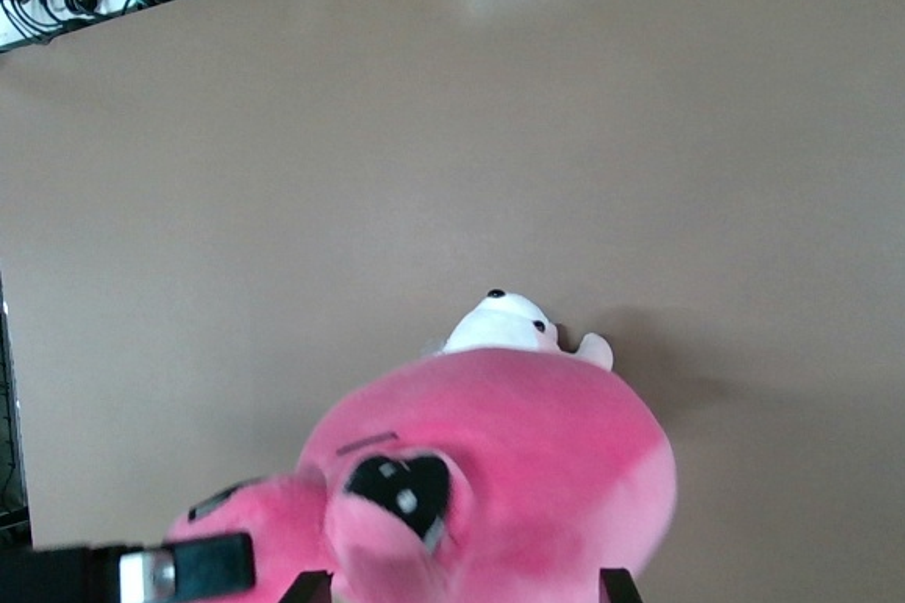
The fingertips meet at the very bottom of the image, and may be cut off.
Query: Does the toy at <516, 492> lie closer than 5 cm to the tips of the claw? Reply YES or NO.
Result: YES.
